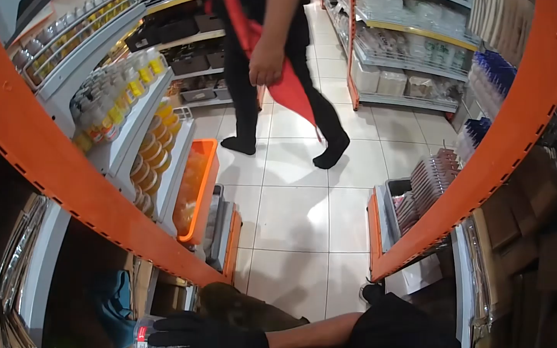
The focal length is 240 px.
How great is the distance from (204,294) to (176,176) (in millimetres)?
359

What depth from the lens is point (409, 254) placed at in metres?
0.672

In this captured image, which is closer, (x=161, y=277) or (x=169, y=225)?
(x=169, y=225)

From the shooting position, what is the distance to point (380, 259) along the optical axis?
959 mm

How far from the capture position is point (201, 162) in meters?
0.862

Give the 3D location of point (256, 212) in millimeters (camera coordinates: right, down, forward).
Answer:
(-129, 221, 1357)

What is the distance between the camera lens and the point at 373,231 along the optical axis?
111.5 centimetres

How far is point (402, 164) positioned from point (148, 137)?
4.862 ft

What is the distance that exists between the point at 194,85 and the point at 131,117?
4.954 feet

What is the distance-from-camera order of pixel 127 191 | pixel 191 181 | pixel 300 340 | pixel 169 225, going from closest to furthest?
1. pixel 300 340
2. pixel 127 191
3. pixel 169 225
4. pixel 191 181

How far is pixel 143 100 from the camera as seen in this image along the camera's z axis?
0.481m

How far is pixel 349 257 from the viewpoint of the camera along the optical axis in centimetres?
111.0

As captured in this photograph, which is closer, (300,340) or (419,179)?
(300,340)

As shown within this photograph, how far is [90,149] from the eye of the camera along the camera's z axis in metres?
0.398

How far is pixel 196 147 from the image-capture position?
2.851 feet

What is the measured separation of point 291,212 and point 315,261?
1.056ft

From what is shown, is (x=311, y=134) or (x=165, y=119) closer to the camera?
(x=165, y=119)

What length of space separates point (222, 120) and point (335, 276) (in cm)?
144.1

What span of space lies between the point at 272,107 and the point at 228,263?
49.57 inches

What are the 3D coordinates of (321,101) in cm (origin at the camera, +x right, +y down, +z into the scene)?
(21.7, -35.8, 112.3)

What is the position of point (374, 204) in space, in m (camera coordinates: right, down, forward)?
(0.496, 0.149, 1.148)

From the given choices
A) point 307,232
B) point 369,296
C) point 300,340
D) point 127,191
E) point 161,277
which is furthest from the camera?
point 307,232

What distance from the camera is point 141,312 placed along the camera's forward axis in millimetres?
430
